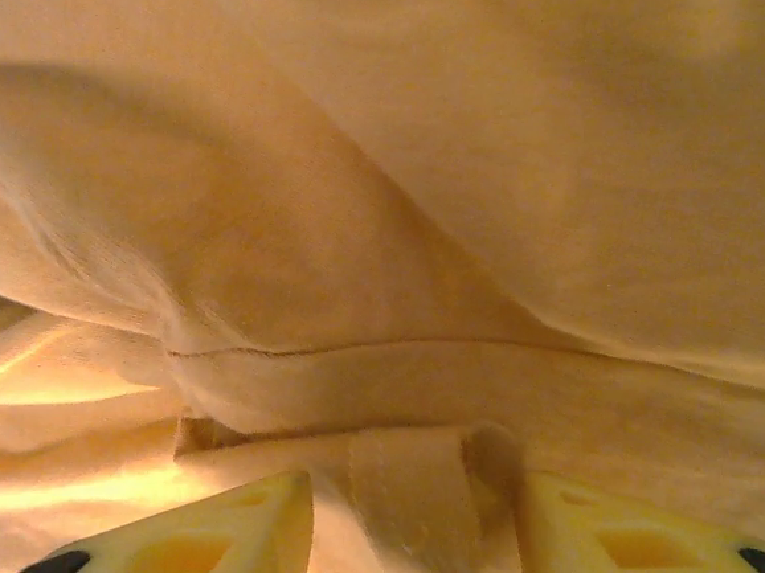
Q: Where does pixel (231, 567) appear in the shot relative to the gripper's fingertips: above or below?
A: Below
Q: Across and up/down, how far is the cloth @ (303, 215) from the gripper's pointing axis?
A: Left: 0.8 in, then up: 1.8 in
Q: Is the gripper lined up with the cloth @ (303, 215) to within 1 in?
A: Nope
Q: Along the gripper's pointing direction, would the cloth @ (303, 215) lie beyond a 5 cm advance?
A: Nope
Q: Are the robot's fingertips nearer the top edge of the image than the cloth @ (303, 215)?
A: Nope
